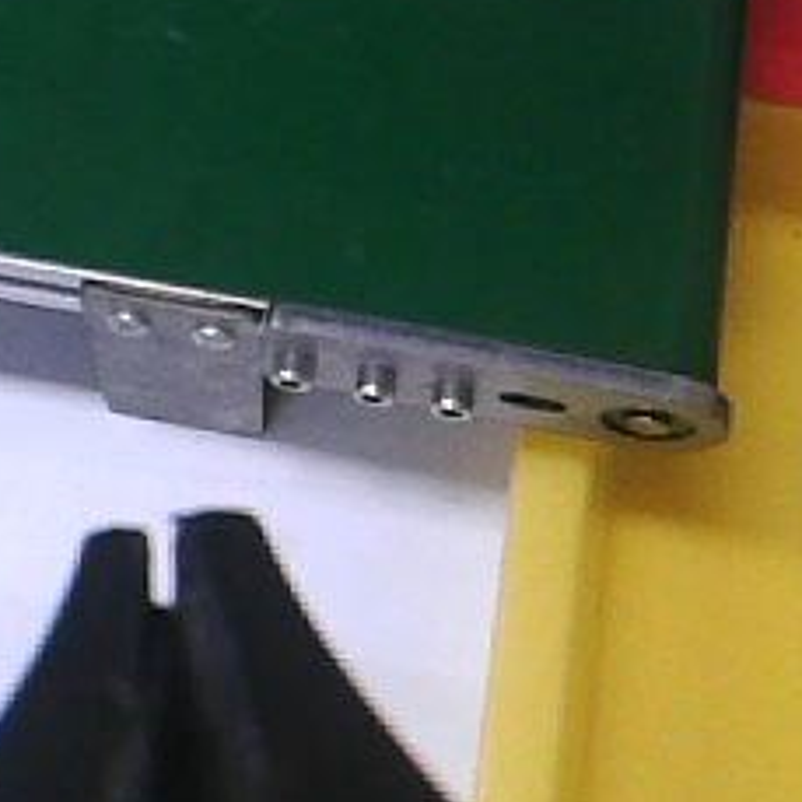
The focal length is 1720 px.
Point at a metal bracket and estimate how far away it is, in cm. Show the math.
Pixel: (180, 351)
Opposite edges: (92, 346), (259, 367)
Size in pixels = sqrt((259 - 92)**2 + (367 - 346)**2) = 168 px
True size ~ 3.3 cm
Depth = focal length * true size / size in pixels = 1720 * 3.3 / 168 = 33.8 cm
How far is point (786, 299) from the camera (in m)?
0.37
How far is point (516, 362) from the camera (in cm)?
29.6
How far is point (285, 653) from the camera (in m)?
0.09
